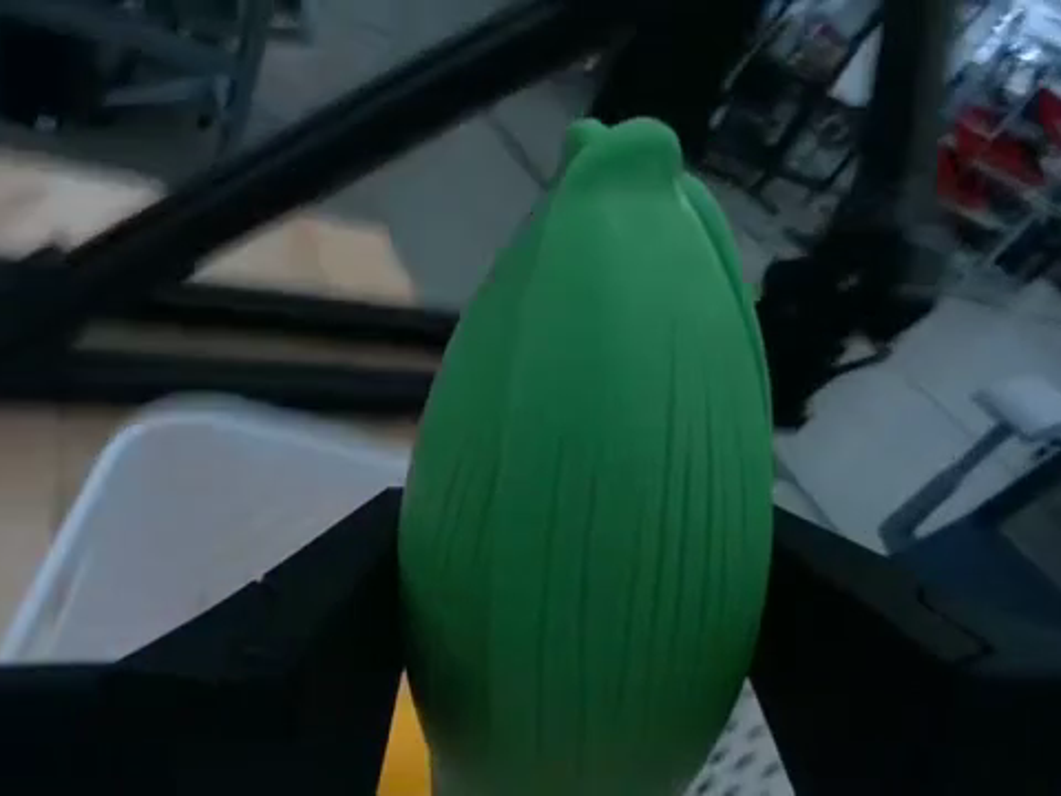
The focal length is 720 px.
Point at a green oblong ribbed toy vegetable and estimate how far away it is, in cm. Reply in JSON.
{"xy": [586, 509], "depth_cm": 7.2}
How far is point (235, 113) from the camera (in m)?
2.199
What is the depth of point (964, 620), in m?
0.065
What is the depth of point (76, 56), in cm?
201.6
